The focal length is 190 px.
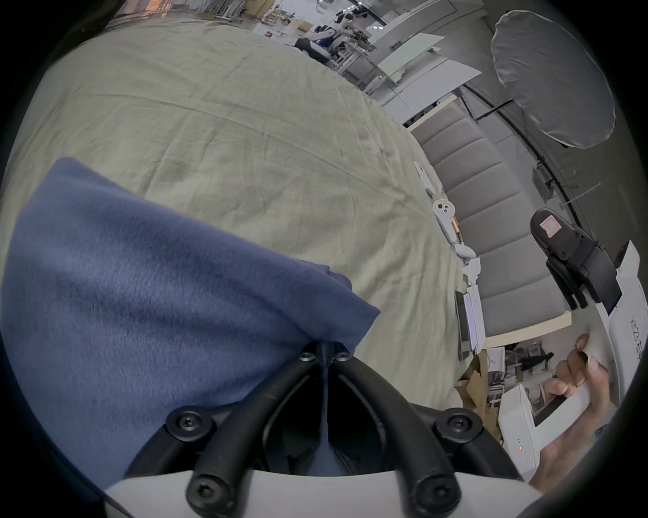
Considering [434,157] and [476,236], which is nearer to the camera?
[476,236]

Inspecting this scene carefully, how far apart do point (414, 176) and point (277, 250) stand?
50.1cm

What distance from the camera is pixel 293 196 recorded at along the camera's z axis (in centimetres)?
16.2

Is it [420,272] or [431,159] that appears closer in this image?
[420,272]

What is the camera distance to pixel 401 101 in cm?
211.7

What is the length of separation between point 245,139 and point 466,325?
0.552 m

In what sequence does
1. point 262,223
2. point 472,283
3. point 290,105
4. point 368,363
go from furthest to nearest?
point 472,283
point 290,105
point 368,363
point 262,223

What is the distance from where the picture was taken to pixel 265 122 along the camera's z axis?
171 mm

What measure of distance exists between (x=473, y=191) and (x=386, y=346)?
2.556 ft

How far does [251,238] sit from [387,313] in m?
0.156

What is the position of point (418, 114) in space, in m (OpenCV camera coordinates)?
(1.226, -1.892, 1.832)

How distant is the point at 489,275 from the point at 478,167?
446 mm

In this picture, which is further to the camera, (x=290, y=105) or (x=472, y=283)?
(x=472, y=283)

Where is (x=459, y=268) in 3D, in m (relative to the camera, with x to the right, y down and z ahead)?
(0.396, 0.026, 0.474)

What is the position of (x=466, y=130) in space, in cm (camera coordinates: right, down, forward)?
(66.1, -60.1, 59.1)

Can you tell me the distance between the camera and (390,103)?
2.321 meters

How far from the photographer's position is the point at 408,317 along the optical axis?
21.9cm

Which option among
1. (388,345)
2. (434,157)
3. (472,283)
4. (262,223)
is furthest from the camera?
(434,157)

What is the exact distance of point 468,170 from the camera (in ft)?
1.997

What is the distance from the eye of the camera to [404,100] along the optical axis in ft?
6.758

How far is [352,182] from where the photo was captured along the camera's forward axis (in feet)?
0.770

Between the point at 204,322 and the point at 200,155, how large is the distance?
123 millimetres

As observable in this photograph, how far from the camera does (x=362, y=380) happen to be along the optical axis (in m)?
0.069
